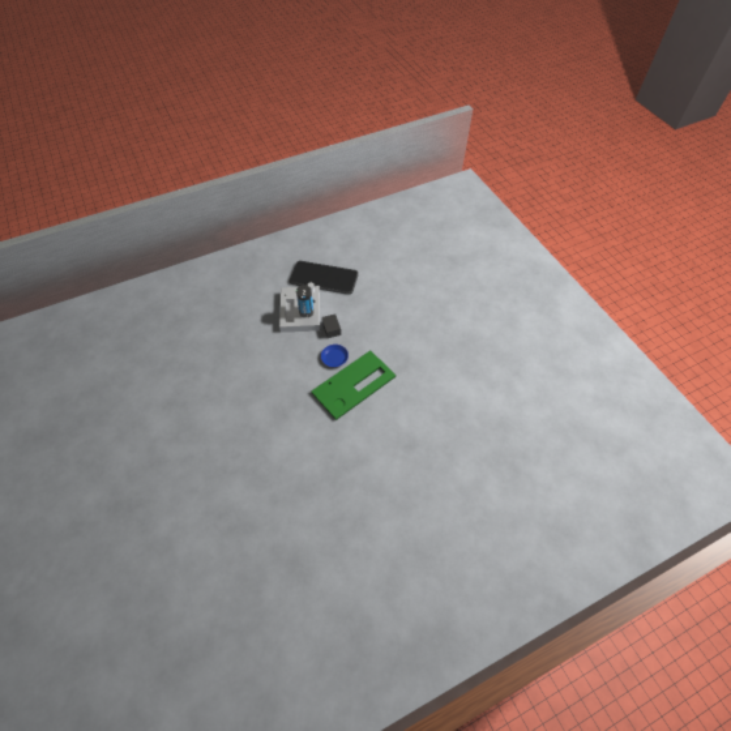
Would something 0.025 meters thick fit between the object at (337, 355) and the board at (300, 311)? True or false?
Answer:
True
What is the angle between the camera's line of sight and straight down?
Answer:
~33 deg
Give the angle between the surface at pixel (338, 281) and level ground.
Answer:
~0 deg
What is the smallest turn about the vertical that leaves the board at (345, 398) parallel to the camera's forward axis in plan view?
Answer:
~50 deg
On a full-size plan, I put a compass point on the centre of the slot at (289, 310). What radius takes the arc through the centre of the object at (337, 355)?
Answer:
~0.142 meters
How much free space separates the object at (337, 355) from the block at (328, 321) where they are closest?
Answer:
~0.023 meters
